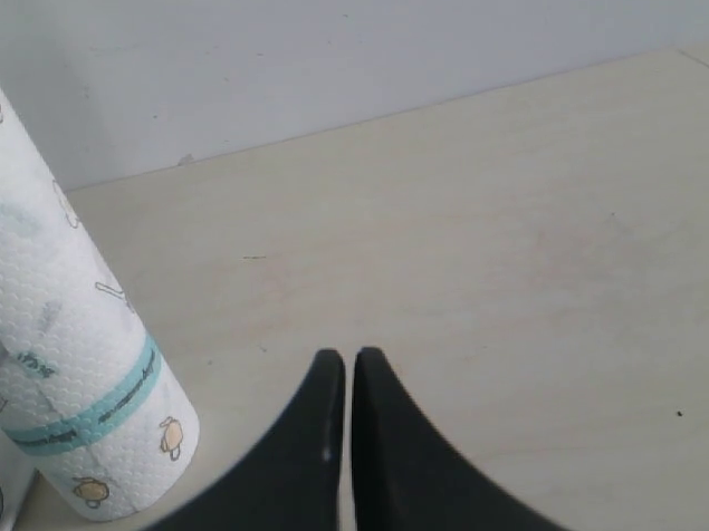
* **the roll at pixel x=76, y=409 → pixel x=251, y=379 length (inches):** 4.8
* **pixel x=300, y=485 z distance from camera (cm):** 7.0
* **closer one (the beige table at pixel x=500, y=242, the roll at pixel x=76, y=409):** roll
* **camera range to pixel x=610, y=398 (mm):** 299
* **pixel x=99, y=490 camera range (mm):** 297
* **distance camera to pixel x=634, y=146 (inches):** 19.1
